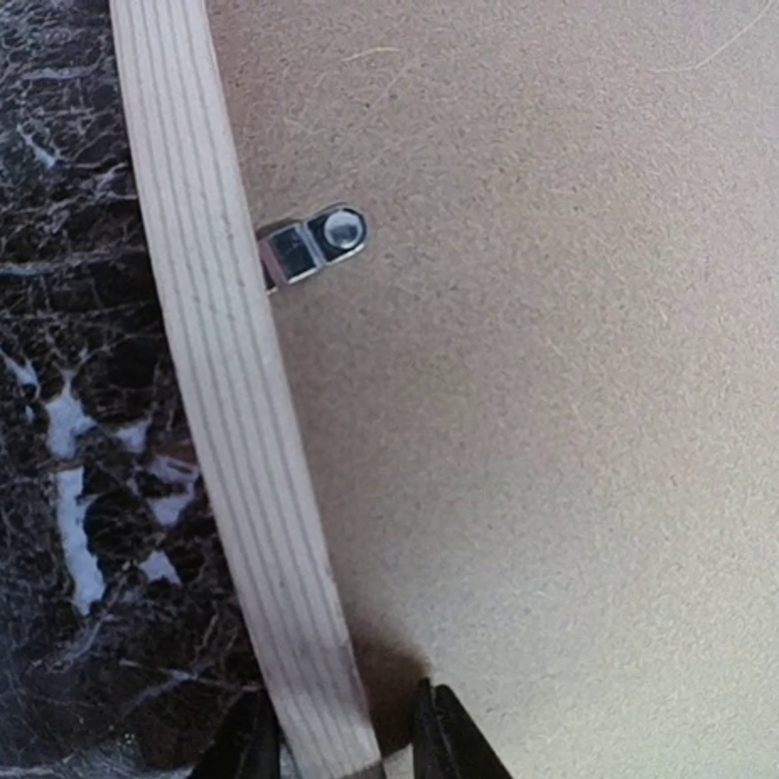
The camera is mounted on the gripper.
L/R offset to the small metal clip from the tips?
8 mm to the left
Give the along-axis distance from the fingertip plane to the small metal clip.
around 30 mm
